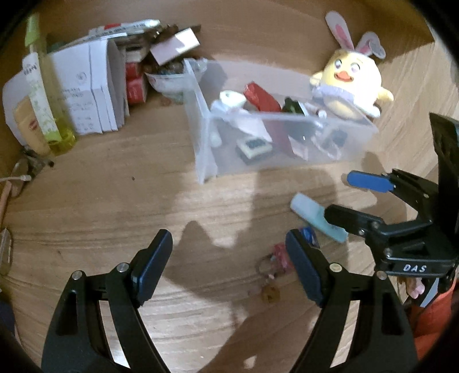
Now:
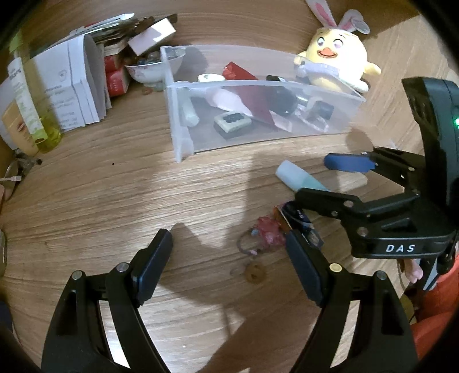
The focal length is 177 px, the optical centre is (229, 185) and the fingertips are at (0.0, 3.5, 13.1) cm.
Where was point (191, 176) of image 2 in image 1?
[214, 199]
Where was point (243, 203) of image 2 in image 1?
[262, 229]
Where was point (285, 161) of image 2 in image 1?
[298, 194]
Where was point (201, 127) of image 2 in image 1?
[223, 149]
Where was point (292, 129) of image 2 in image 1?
[308, 157]
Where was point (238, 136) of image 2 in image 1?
[259, 162]
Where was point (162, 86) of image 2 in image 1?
[182, 99]
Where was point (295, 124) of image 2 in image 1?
[310, 151]
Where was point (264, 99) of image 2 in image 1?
[284, 125]
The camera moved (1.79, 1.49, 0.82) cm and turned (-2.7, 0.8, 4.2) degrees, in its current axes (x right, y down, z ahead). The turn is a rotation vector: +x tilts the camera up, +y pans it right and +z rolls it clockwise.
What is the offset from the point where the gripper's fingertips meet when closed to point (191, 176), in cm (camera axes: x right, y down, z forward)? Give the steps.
Same point in image 1: (214, 199)
Lens distortion: small
Without the rotation = (214, 199) rotated by (2.7, -0.8, -4.2) degrees = (212, 192)
Shift in x = 212 - 191 = 21 px
Pixels from centre = 212 - 229 = -17 px
Depth = (focal length * move right - pixels from centre * move ahead) / shift = (177 * 1.79 - (-17) * 0.82) / 21 = (316.83 - (-13.94)) / 21 = 330.77 / 21 = 15.8 cm
Right of the camera = (x - centre x) * depth / focal length = (191 - 229) * 15.8 / 177 = -3.4 cm
Down from the camera = (y - centre y) * depth / focal length = (176 - 185) * 15.8 / 177 = -0.8 cm
Offset = (right, down, depth) - fingertips = (-3.4, -0.8, 15.8) - (0.0, 3.5, 13.1) = (-3.4, -4.3, 2.7) cm
Between the fingers? no
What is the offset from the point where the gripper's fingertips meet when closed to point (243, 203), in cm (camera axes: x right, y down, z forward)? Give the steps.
Same point in image 1: (262, 229)
Lens distortion: too large to triangulate
Estimated depth ≈ 14.7 cm
Right of the camera = (x - centre x) * depth / focal length = (243 - 229) * 14.7 / 177 = 1.2 cm
Down from the camera = (y - centre y) * depth / focal length = (203 - 185) * 14.7 / 177 = 1.5 cm
Offset = (right, down, depth) - fingertips = (1.2, 1.5, 14.7) - (0.0, 3.5, 13.1) = (1.2, -2.0, 1.6) cm
Between the fingers? no
